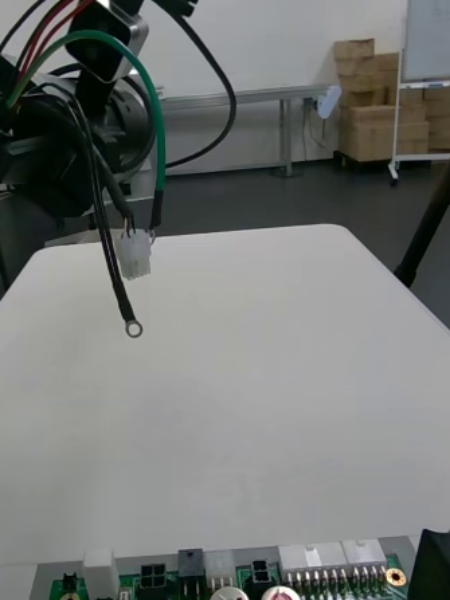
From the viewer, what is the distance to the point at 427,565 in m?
0.098

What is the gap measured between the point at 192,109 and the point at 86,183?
496.4 centimetres

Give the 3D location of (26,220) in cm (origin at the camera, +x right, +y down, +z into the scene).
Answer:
(-161.7, -64.7, 417.5)

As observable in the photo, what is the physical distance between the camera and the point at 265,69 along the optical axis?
4.828 metres

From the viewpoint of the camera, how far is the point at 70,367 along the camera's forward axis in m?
0.726

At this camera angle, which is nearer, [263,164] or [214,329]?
[214,329]

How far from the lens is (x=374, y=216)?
391.0 cm

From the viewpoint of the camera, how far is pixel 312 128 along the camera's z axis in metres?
5.238

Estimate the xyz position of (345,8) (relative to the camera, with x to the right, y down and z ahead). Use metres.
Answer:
(1.069, -2.589, 4.680)

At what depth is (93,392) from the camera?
0.668 meters

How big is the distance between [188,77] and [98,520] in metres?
4.887

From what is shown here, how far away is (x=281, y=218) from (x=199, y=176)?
1746 mm

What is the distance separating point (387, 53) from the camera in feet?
16.084

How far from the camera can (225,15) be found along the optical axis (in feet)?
15.026

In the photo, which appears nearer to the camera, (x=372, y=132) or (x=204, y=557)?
(x=204, y=557)

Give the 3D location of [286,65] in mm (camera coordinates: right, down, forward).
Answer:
(564, -2162, 4837)

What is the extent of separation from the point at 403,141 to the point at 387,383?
4838mm

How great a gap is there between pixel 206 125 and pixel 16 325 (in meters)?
4.566

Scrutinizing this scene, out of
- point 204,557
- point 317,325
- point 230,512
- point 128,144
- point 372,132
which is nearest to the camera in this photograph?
point 204,557

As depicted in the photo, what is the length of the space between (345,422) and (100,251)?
0.754 meters

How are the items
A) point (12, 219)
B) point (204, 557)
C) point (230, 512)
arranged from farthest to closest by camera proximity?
point (12, 219), point (230, 512), point (204, 557)

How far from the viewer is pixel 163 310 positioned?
0.878 metres

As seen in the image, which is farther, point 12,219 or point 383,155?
point 383,155
